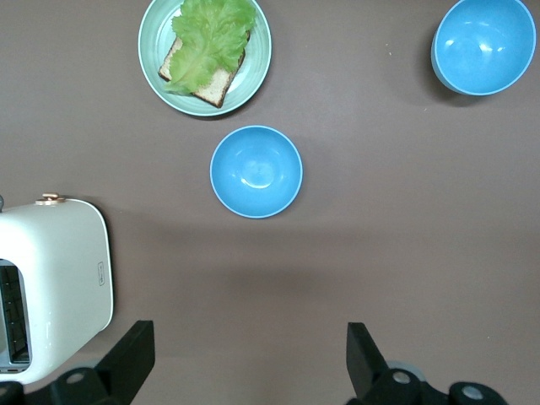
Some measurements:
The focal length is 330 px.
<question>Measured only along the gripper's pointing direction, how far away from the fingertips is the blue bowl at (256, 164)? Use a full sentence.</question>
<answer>Depth-wise, along the approach, the blue bowl at (256, 164) lies in front of the fingers by 361 millimeters.</answer>
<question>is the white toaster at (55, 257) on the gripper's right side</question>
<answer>Nope.</answer>
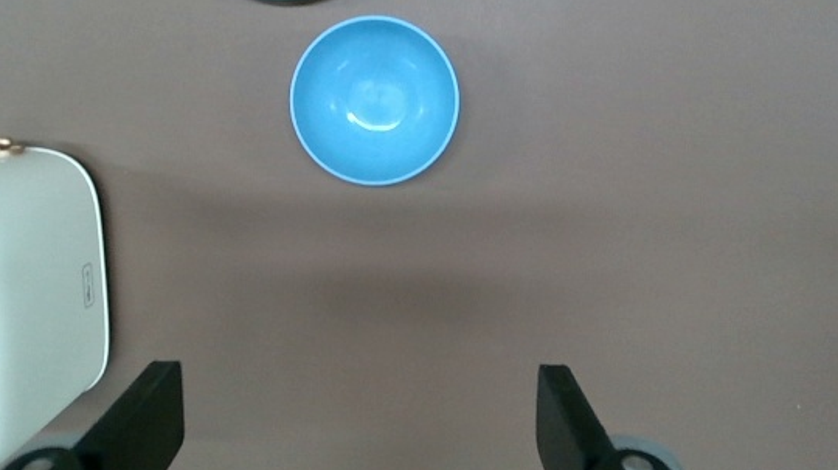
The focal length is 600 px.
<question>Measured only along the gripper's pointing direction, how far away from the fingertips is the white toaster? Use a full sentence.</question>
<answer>Depth-wise, along the approach, the white toaster lies in front of the fingers by 244 millimeters.</answer>
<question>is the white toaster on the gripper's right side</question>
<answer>Nope.</answer>
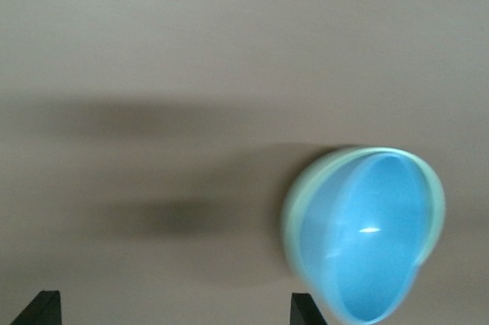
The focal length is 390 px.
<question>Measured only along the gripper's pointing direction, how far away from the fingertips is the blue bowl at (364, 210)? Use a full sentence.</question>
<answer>Depth-wise, along the approach, the blue bowl at (364, 210) lies in front of the fingers by 176 millimeters.</answer>
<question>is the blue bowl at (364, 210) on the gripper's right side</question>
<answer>Yep.</answer>
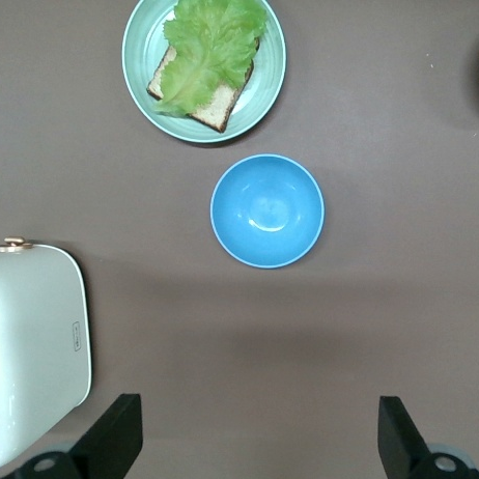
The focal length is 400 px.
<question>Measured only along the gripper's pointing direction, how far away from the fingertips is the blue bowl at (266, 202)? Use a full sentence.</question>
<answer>Depth-wise, along the approach, the blue bowl at (266, 202) lies in front of the fingers by 361 millimeters.</answer>
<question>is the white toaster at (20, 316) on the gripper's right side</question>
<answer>Nope.</answer>
